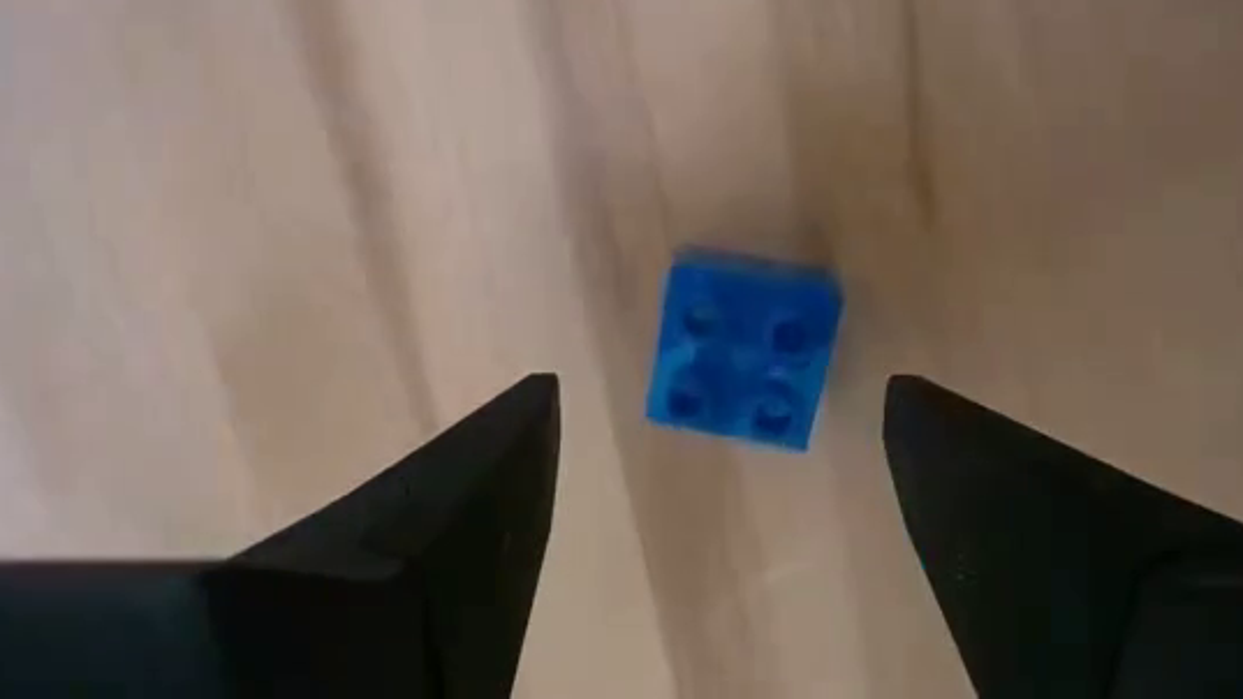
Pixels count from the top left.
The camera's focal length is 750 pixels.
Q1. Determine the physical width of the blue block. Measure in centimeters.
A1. 3.3 centimeters.

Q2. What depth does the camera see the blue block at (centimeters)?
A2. 14.3 centimeters.

